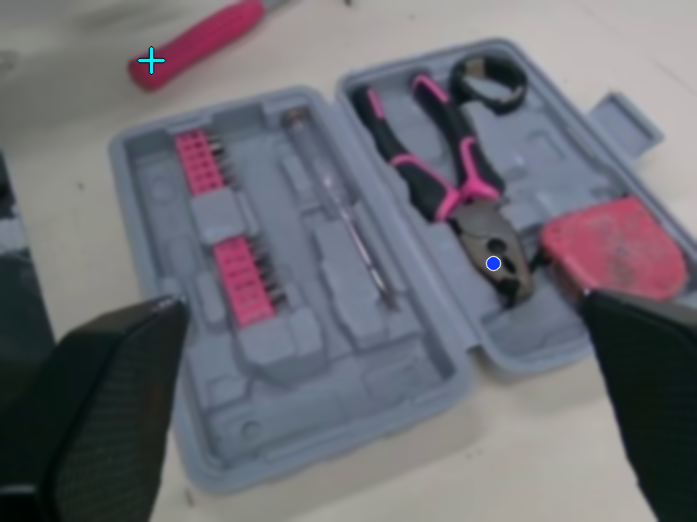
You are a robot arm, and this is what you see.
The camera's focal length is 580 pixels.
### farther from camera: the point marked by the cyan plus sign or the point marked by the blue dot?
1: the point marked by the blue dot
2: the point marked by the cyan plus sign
2

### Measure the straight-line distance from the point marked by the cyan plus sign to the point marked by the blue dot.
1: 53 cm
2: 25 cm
2

